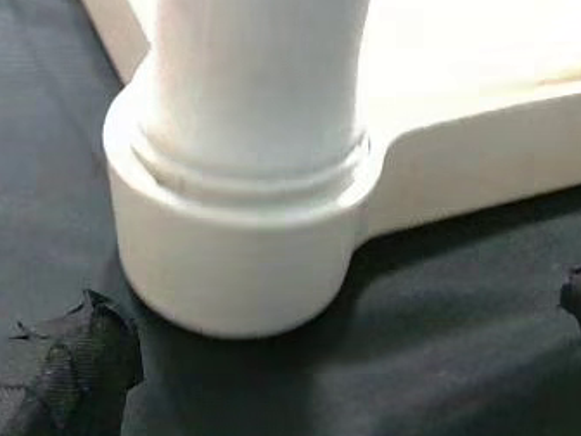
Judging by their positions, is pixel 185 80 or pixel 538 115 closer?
pixel 185 80

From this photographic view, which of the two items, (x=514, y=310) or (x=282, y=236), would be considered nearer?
(x=282, y=236)

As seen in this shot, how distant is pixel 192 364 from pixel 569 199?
0.384 ft

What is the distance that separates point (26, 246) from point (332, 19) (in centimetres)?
8.8

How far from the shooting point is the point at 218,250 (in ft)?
0.427

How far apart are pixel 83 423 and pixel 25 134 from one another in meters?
0.120

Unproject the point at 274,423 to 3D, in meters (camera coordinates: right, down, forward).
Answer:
(-0.003, 0.040, 0.136)

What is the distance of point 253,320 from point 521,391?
6.3 centimetres

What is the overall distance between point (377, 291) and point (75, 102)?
0.327 ft

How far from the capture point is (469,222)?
0.191m

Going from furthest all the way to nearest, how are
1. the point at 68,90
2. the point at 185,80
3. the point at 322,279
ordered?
the point at 68,90 > the point at 322,279 > the point at 185,80

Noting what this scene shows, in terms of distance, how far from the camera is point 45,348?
0.269ft

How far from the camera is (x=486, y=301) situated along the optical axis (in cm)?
16.9

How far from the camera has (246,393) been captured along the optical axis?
0.459ft

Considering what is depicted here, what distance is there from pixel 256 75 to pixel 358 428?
72 millimetres

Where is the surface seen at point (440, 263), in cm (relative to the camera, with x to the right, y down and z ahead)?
(3.8, 1.2, 17.6)

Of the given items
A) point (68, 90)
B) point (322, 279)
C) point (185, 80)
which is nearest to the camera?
point (185, 80)

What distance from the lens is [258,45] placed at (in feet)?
0.361

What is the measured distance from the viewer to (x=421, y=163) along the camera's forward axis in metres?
0.153

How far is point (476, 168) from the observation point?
0.551ft

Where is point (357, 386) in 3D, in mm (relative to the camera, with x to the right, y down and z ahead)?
(14, 36, 146)

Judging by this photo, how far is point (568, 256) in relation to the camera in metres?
0.183

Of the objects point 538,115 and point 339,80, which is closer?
point 339,80
